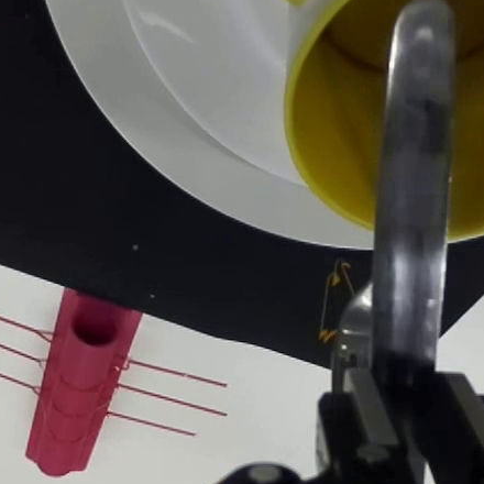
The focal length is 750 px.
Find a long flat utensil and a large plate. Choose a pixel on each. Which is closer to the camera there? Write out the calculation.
Long flat utensil: pixel (415, 177), depth ≈ 15.8 cm
Large plate: pixel (86, 12), depth ≈ 26.3 cm
Comparison: 15.8 < 26.3
Closer: long flat utensil
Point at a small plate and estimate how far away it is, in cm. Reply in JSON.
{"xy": [195, 56], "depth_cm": 27.2}
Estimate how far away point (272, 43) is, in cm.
27.2
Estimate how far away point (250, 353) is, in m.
0.442
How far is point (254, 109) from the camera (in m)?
0.286
